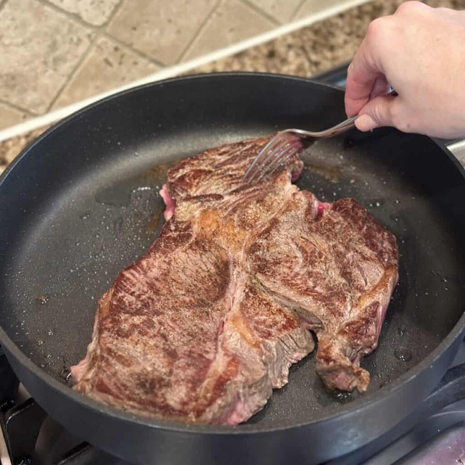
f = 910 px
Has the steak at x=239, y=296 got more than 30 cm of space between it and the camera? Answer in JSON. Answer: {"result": true}
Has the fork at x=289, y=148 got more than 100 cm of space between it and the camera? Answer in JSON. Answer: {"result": false}
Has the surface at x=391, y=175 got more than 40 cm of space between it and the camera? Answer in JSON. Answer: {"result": true}
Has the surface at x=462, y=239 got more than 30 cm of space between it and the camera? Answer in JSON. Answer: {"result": true}
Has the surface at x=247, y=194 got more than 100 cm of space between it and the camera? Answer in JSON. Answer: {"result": false}
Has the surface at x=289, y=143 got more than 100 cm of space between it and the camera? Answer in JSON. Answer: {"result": false}
